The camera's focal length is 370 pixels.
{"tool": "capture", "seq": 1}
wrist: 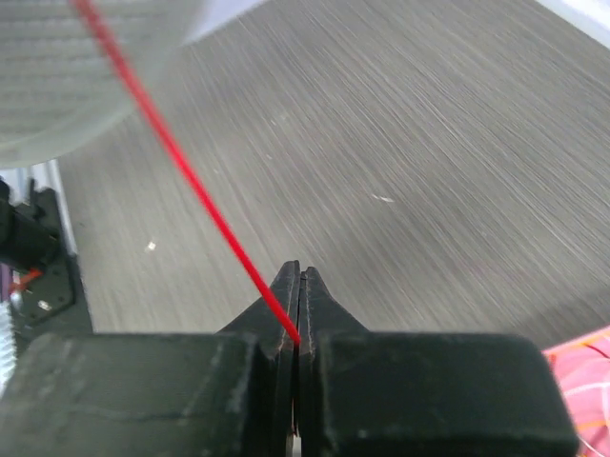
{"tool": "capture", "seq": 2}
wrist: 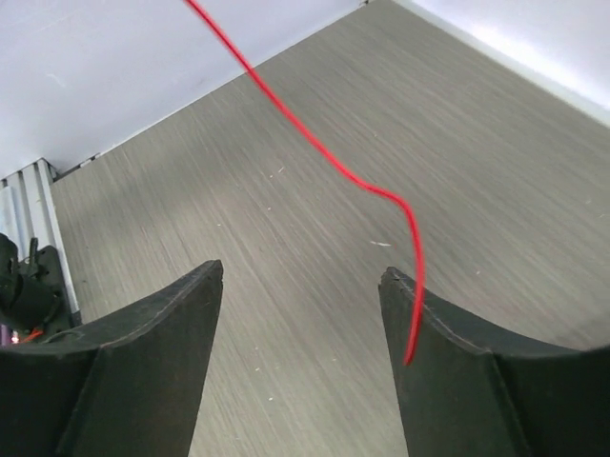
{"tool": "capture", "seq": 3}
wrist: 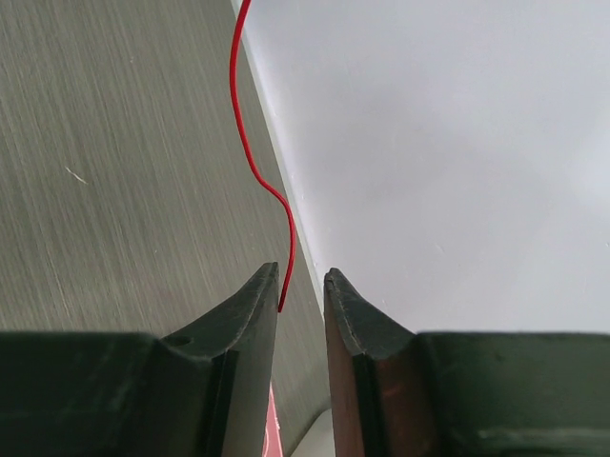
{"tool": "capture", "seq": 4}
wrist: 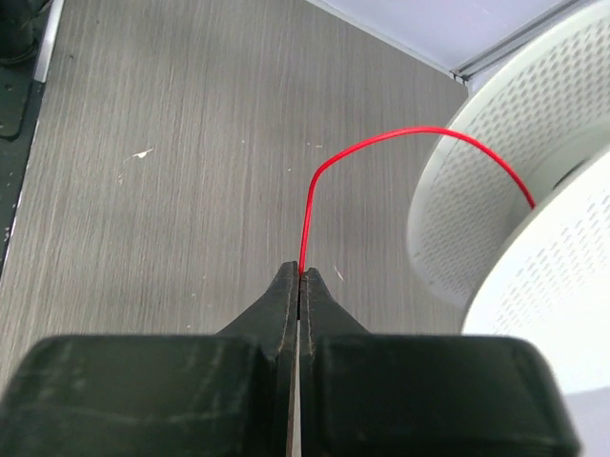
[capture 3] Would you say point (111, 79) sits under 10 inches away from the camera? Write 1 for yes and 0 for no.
0
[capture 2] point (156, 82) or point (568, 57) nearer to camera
point (568, 57)
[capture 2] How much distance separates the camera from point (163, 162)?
23.6 inches
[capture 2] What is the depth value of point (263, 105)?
24.4 inches
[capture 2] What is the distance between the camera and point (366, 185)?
19.4 inches
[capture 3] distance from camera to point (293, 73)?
25.3 inches
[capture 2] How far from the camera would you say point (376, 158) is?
20.4 inches
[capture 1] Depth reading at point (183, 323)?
16.5 inches
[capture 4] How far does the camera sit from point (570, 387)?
7.6 inches
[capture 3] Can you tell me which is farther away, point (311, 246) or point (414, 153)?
point (311, 246)
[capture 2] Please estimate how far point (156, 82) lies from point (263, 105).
8.5 inches
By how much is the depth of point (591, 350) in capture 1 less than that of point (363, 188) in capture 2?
7.0 inches
